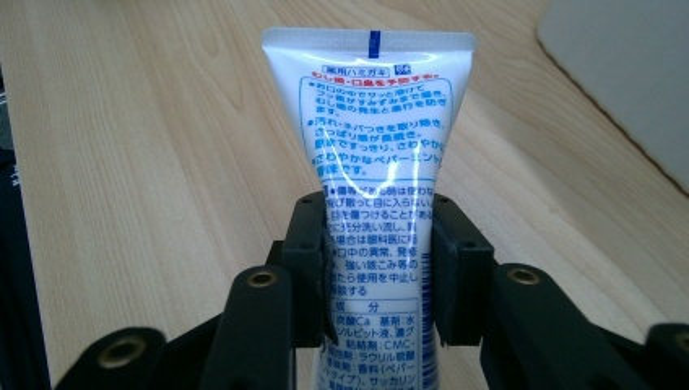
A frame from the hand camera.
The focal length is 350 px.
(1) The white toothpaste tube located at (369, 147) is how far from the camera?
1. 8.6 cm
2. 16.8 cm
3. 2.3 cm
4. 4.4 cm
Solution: 1
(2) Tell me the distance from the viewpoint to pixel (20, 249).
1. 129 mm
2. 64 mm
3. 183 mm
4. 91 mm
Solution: 3
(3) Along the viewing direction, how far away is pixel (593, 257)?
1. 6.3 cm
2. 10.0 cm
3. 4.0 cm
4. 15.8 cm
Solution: 4
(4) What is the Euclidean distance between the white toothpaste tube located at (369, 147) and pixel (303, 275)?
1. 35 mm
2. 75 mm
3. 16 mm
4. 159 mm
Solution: 1
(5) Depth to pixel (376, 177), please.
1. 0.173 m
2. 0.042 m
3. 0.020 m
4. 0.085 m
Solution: 4
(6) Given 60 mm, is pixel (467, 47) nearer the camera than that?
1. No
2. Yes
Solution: 1
